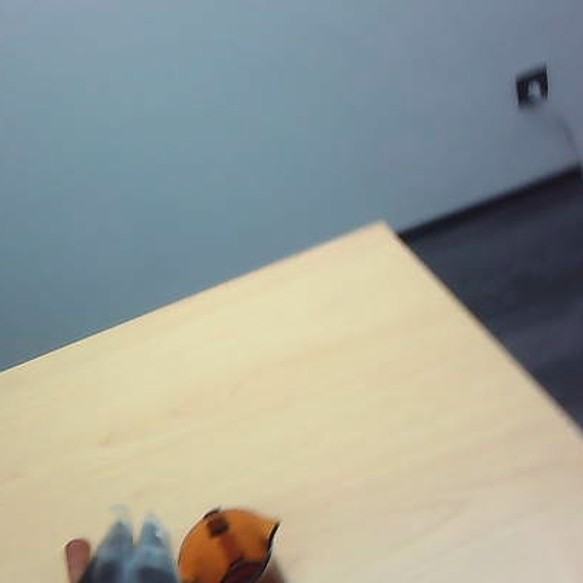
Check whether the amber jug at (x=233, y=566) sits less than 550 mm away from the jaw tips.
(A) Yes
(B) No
(A) Yes

